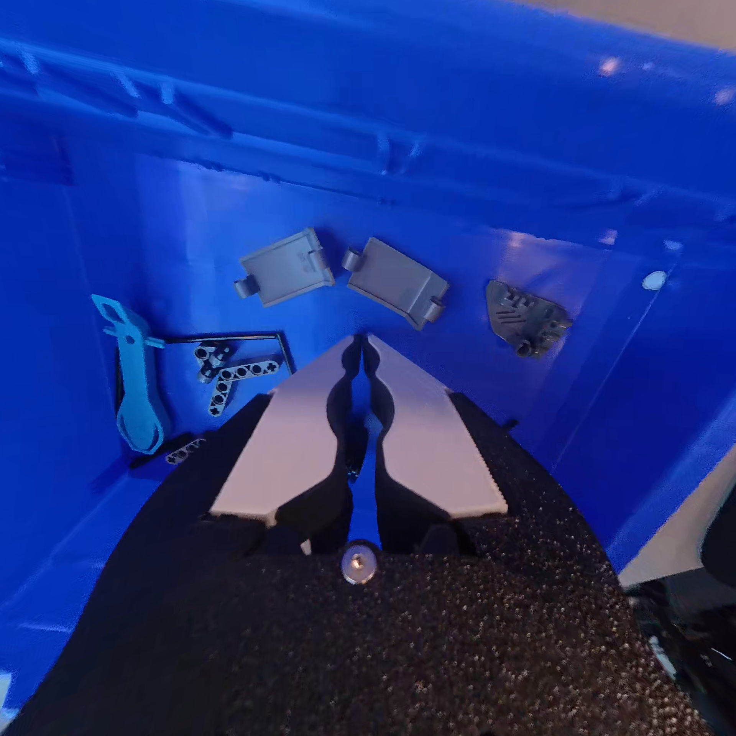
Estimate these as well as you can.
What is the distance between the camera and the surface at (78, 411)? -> 15.3 cm
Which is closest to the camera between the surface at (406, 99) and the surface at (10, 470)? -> the surface at (406, 99)
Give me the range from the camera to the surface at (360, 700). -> 3.9 cm
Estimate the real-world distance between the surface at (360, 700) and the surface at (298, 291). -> 13.1 cm
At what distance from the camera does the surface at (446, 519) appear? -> 6.3 cm
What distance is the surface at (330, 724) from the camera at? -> 3.7 cm
